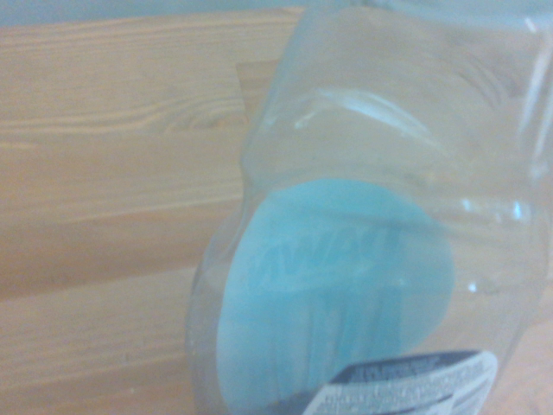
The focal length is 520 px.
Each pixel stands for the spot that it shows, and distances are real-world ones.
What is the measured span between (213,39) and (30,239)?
0.169 meters

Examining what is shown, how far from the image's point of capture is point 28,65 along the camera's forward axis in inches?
12.47

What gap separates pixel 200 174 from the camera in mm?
299

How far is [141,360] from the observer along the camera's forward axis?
253 millimetres

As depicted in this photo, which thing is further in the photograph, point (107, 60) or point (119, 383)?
point (107, 60)

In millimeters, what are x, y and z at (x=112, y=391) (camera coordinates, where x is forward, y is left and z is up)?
(246, 75, -83)

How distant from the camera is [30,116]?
0.993 ft

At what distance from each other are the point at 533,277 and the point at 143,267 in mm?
213

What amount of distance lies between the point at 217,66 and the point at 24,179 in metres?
0.133

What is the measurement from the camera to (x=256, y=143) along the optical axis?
0.309 meters

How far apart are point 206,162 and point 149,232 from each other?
0.054 meters

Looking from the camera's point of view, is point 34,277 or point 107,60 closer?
point 34,277

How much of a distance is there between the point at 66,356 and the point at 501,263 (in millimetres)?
233

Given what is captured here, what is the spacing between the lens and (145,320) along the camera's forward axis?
26.1 centimetres

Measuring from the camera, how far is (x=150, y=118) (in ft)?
1.020

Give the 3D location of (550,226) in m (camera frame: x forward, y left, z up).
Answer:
(0.314, -0.165, -0.008)

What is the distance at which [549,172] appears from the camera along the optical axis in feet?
1.116

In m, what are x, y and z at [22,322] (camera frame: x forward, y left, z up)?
(0.254, 0.121, -0.053)

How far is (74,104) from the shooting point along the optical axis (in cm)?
30.9

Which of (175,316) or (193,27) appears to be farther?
(193,27)

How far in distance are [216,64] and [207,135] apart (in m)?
0.054
